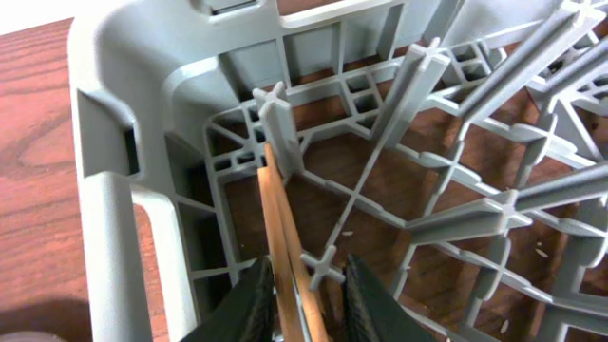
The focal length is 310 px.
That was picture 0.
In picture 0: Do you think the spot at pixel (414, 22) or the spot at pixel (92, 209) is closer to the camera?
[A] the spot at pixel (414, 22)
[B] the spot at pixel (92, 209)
[B] the spot at pixel (92, 209)
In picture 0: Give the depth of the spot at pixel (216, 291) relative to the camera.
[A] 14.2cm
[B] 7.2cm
[A] 14.2cm
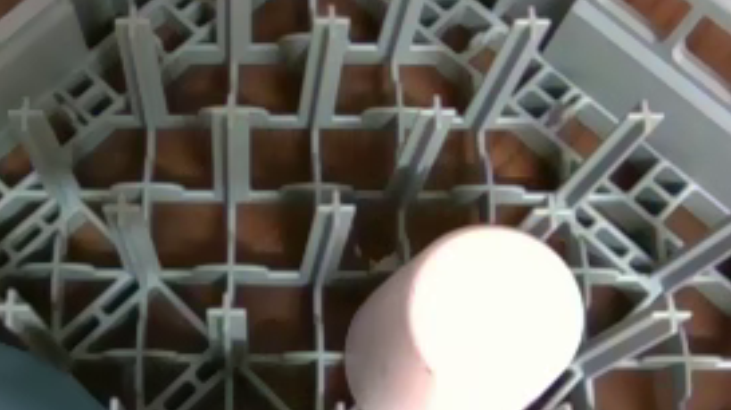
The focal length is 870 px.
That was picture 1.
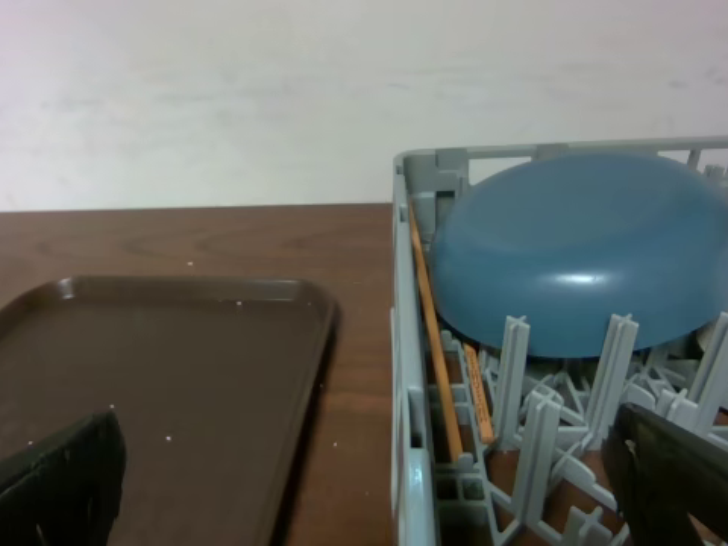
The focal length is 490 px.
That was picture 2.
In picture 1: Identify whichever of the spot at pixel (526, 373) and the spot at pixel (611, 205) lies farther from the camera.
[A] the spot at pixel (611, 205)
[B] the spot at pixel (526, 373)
[A] the spot at pixel (611, 205)
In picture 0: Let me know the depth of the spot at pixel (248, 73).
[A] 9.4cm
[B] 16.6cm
[B] 16.6cm
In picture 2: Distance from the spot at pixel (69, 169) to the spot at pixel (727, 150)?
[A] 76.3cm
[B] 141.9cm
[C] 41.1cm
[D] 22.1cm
[A] 76.3cm
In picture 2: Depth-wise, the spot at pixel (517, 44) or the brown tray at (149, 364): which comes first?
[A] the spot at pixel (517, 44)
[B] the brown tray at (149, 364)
[B] the brown tray at (149, 364)
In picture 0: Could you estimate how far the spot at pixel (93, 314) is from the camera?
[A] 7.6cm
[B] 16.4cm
[A] 7.6cm
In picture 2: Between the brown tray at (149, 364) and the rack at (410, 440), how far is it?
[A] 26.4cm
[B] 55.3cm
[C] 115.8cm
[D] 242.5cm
[A] 26.4cm
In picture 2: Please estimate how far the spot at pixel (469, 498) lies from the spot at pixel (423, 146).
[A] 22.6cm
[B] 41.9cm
[B] 41.9cm
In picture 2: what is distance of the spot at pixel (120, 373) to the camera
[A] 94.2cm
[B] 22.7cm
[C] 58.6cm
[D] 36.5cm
[D] 36.5cm
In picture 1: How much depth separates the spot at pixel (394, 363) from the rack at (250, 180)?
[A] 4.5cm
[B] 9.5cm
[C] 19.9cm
[B] 9.5cm
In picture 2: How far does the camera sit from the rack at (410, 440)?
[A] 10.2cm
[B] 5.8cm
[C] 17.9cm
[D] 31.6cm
[C] 17.9cm
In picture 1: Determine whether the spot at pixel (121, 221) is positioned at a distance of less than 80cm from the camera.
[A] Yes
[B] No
[A] Yes
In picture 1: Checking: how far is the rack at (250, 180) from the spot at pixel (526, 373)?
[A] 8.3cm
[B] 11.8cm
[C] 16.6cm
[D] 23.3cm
[C] 16.6cm
